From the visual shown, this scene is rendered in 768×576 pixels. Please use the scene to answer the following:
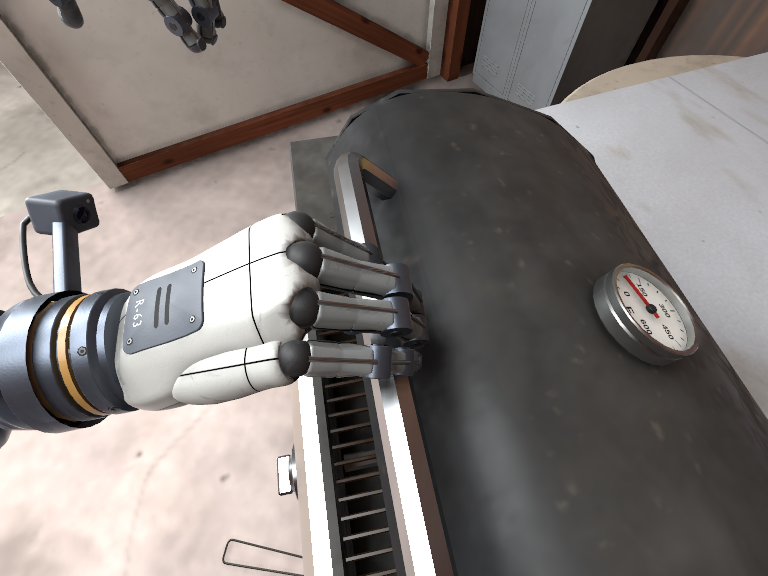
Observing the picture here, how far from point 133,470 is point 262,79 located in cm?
173.1

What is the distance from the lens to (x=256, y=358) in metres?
0.15

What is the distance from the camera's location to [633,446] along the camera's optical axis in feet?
0.72

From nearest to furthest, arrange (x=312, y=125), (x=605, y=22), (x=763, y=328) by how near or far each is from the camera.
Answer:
(x=763, y=328) < (x=605, y=22) < (x=312, y=125)

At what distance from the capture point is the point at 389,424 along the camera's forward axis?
190mm

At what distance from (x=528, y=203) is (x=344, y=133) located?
0.20m

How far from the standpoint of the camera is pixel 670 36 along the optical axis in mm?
1794

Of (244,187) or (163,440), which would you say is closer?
(163,440)

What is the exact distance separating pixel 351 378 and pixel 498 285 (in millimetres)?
478

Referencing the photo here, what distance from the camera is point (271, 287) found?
15.1 centimetres

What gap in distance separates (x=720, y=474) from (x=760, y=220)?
0.92m

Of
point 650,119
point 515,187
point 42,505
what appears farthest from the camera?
point 42,505

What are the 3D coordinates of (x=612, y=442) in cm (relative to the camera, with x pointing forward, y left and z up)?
(22.0, -13.0, -8.8)

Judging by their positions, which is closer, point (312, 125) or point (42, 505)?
point (42, 505)

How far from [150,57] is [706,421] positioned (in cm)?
204.5

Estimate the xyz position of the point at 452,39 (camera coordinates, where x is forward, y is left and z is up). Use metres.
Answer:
(2.122, -0.375, 1.361)

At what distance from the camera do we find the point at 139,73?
160.6 cm

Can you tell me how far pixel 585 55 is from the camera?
1.74 meters

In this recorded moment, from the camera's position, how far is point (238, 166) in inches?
77.93

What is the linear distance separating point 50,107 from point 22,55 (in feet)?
0.63

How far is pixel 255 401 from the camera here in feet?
4.53

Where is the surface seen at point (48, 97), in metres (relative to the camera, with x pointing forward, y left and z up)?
(1.483, 1.284, 0.729)

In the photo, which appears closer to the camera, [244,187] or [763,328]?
[763,328]
